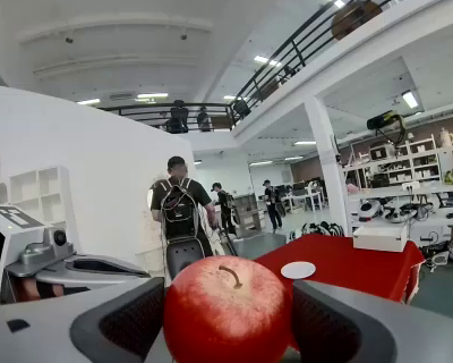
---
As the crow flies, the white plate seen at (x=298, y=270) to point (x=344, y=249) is 0.31 m.
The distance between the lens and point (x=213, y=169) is 5.59 m.
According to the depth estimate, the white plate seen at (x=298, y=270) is 0.67 m from the camera.
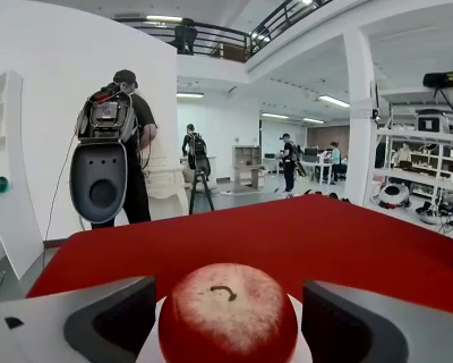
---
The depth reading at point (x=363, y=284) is 0.15 m.
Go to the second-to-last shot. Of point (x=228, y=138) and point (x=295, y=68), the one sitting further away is point (x=228, y=138).
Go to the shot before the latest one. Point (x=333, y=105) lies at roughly 3.46 m from the camera.
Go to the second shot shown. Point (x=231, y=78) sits 3.38 m from the camera.
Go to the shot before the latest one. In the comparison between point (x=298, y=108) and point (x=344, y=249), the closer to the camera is point (x=344, y=249).
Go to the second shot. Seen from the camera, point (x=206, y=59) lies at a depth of 3.11 m.
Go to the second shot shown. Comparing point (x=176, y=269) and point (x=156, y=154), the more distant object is point (x=156, y=154).
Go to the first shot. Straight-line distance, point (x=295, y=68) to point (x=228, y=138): 2.33 m.
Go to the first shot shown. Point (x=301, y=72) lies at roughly 2.40 m from the camera.
